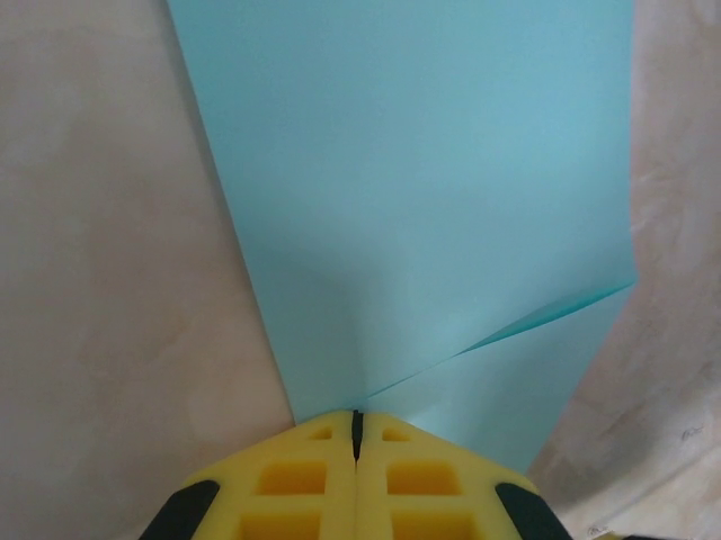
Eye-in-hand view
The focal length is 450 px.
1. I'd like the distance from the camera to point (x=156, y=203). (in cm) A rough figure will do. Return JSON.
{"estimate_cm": 6}
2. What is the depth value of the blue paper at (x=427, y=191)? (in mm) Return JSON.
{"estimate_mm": 84}
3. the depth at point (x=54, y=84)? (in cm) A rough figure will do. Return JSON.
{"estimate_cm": 6}
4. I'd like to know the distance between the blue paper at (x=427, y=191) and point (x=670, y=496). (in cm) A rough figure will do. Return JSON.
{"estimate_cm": 18}
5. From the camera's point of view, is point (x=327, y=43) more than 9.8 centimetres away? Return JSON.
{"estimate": false}
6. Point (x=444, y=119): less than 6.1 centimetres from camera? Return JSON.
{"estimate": false}
